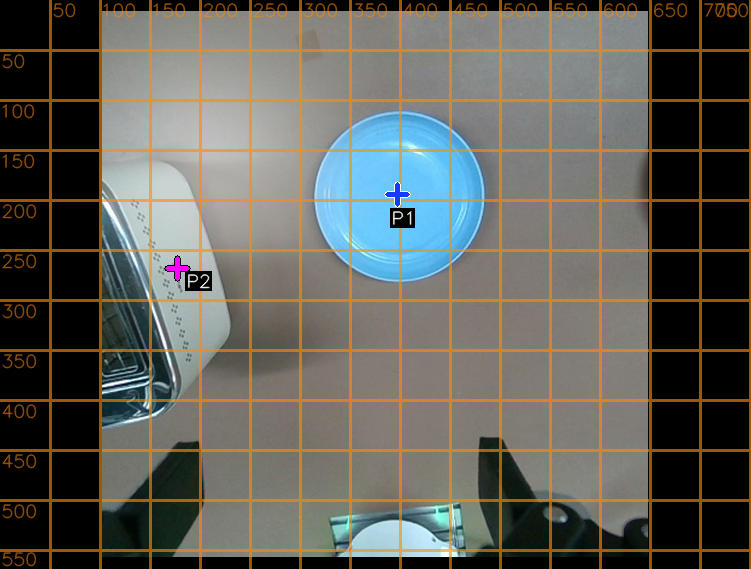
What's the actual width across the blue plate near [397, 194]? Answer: Around 199 mm across.
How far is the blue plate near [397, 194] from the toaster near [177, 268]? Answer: Close to 259 mm.
